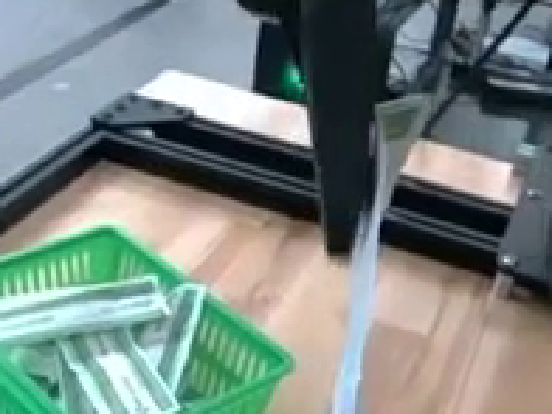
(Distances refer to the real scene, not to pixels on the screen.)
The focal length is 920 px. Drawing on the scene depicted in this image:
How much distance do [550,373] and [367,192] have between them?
42.3cm

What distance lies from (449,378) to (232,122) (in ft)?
1.048

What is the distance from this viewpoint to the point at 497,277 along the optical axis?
2.005 feet

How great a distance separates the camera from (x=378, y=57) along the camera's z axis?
149 millimetres

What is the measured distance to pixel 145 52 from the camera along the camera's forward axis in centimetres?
326.0

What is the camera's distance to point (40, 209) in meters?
0.623

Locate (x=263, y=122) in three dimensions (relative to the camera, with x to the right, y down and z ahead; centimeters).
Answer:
(-1.0, -6.7, 76.3)

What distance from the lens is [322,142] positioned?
0.142 meters

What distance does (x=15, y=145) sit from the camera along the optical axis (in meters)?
2.569

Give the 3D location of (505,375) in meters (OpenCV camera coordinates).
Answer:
(0.134, 0.099, 0.523)

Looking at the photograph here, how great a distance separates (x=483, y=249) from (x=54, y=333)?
0.306 meters

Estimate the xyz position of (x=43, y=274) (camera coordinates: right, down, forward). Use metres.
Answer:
(-0.124, 0.037, 0.487)

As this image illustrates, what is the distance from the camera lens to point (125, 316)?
449 millimetres

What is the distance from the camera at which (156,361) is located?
17.22 inches

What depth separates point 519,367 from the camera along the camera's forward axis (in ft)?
1.745
